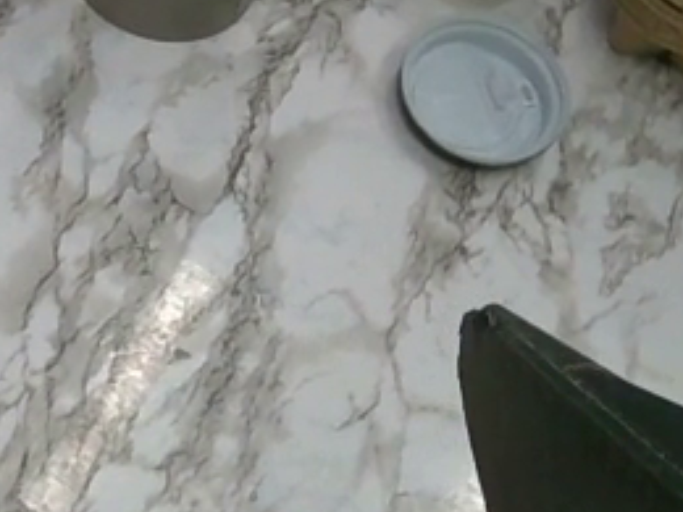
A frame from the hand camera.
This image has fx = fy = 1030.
[request] Which half, bottom or top, does the lid at (484, 95) occupy after the frame is given a three-quarter turn anticlockwise?
[reply] Bottom.
[request] Would the lid at (484, 95) be on the right or left hand side of a person looking over the camera's shoulder?
[reply] Right.
